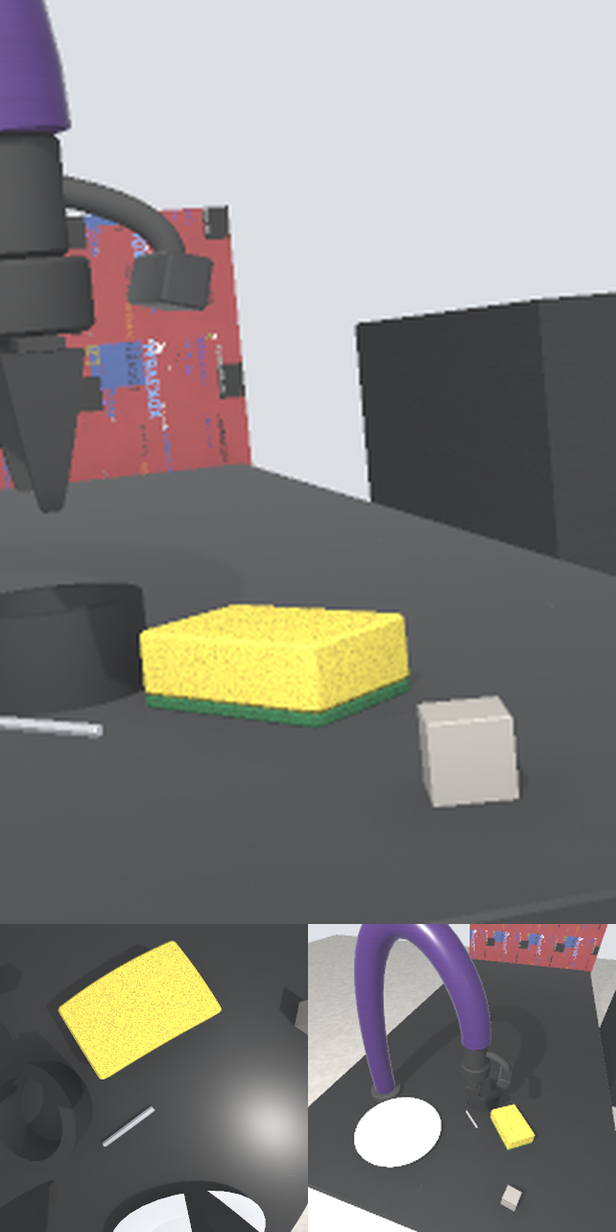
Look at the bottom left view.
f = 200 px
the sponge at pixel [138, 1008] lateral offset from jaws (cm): right 1.0
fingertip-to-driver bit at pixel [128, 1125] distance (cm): 10.3
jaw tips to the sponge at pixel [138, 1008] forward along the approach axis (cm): 7.0
